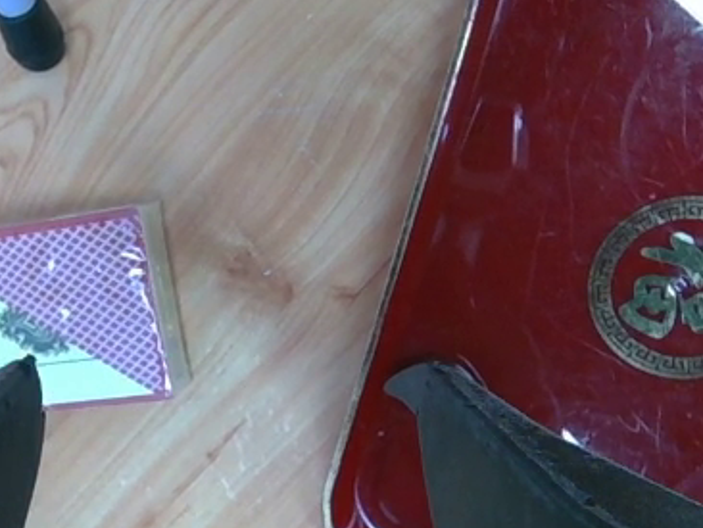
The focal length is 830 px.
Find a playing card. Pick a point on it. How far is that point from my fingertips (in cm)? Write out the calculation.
Where the fingertips would meet: at (229, 377), depth ≈ 14.9 cm
Playing card: at (43, 304), depth ≈ 28.0 cm
Forward = object depth − fingertip depth = 28.0 − 14.9 = 13.1 cm
Right of the fingertips ≈ -6.4 cm
Down from the fingertips ≈ -0.9 cm
Straight-line distance = √(forward² + right² + down²) = √(13.1² + (-6.4)² + (-0.9)²) = 14.6 cm
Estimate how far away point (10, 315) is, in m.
0.284
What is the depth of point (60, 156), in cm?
29.2
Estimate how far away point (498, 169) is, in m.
0.254
